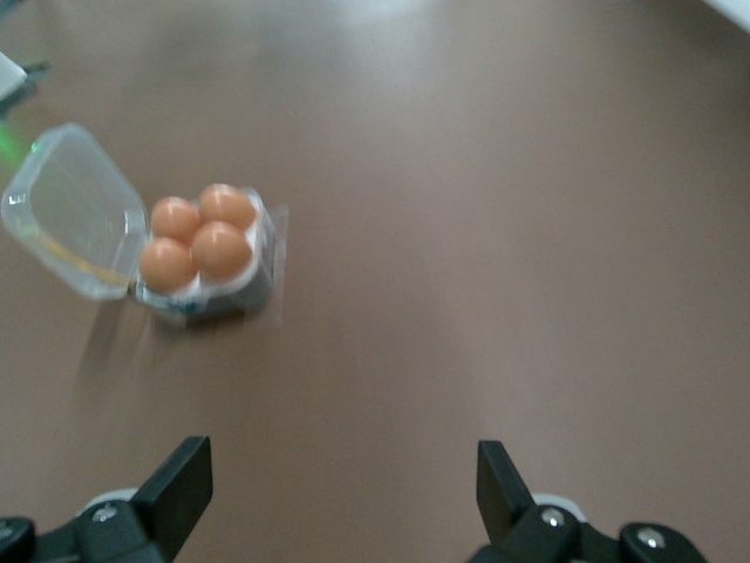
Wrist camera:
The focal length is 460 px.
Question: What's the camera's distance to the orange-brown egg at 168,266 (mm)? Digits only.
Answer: 322

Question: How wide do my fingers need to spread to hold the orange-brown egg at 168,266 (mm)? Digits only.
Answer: 37

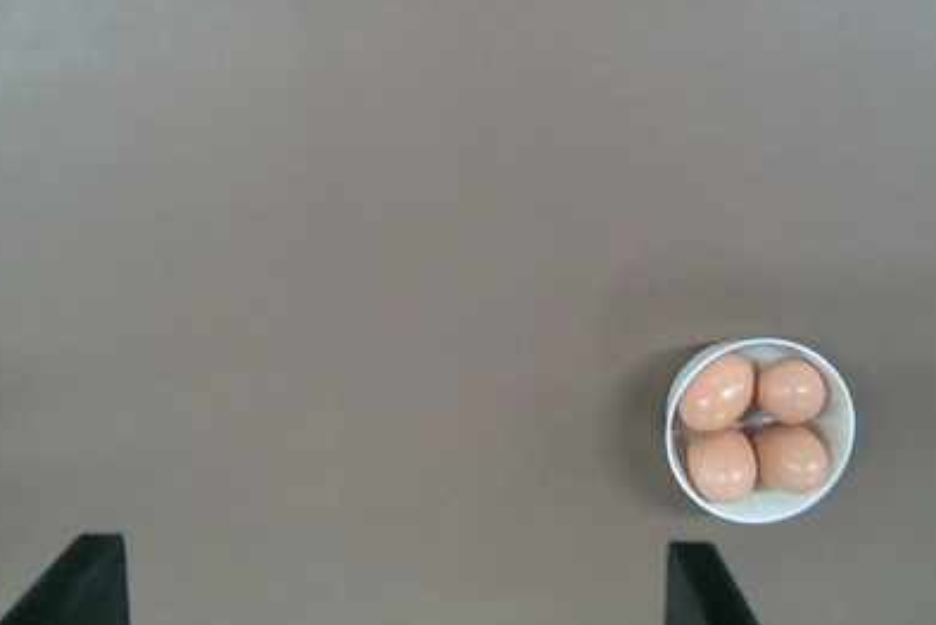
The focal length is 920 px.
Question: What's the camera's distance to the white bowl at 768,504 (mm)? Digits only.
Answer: 580

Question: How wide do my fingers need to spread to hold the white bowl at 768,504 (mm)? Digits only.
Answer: 116

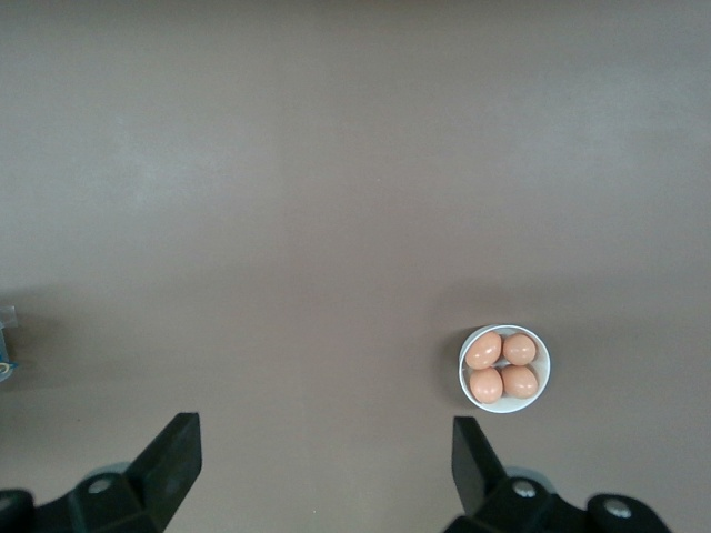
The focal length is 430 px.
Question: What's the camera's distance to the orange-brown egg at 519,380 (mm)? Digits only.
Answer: 552

